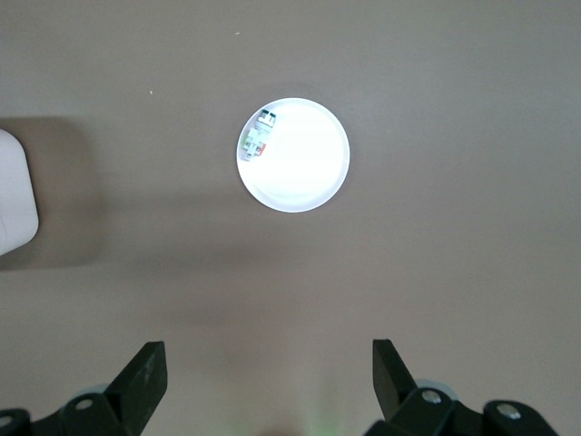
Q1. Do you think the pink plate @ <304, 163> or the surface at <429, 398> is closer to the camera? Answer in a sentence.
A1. When the pink plate @ <304, 163> and the surface at <429, 398> are compared by distance to the camera, the closer is the surface at <429, 398>.

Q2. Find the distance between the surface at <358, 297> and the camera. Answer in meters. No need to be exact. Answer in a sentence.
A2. Along the camera's viewing axis, the surface at <358, 297> is 0.64 meters out.

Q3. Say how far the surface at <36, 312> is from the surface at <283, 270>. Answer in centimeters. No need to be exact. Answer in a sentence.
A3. Measured point to point, the surface at <36, 312> and the surface at <283, 270> are 46 centimeters apart.

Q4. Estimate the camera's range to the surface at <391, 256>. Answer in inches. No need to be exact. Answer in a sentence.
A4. The surface at <391, 256> is at a depth of 25 inches.

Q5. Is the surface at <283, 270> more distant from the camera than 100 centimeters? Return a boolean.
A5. False

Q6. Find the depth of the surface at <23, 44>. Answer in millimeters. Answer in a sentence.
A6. Seen from the camera, the surface at <23, 44> lies at a depth of 548 millimeters.

